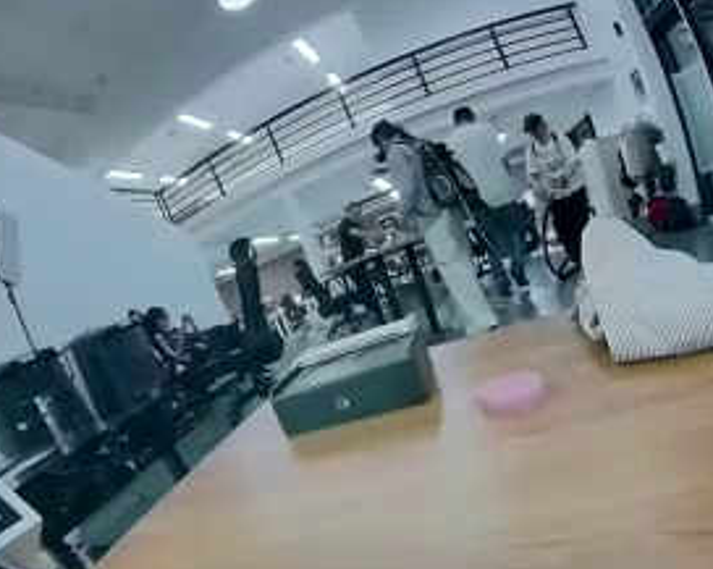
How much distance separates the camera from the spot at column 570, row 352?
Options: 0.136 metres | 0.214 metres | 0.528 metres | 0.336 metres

0.528 metres

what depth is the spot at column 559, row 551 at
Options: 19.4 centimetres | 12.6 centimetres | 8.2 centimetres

19.4 centimetres

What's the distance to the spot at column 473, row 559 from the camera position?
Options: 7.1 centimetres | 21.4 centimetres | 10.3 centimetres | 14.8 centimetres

21.4 centimetres

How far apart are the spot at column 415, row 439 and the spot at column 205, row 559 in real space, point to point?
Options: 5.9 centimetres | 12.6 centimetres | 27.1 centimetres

27.1 centimetres

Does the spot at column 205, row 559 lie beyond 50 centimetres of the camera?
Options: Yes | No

No

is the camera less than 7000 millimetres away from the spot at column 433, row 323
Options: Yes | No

Yes

